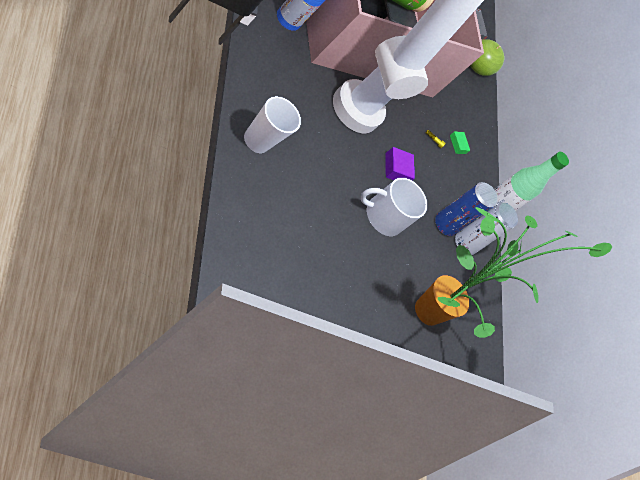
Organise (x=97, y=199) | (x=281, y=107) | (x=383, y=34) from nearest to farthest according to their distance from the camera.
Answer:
1. (x=281, y=107)
2. (x=383, y=34)
3. (x=97, y=199)

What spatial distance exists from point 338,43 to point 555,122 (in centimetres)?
82.5

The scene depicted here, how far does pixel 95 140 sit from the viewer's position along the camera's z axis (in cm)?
285.6

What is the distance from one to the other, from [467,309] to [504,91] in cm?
114.8

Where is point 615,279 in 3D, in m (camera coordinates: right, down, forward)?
(0.622, 0.083, 2.594)

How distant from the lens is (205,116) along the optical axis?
307.4 centimetres

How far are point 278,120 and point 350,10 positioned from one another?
0.27m

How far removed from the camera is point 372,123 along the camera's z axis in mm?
2379

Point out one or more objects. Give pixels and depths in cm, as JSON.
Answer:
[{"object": "mug", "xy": [395, 206], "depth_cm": 225.1}, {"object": "bottle", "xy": [529, 181], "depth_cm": 236.9}]

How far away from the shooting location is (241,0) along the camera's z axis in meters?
1.93

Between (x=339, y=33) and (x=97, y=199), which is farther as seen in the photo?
(x=97, y=199)

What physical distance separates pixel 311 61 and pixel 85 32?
0.81 meters

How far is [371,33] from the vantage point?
2.35 m

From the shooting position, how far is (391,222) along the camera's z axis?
2.28 meters

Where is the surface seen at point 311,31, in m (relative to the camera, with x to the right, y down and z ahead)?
(-0.017, -0.412, 2.433)

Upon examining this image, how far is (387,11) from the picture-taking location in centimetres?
244.1

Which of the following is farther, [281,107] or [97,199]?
[97,199]

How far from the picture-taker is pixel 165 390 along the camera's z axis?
219.2 cm
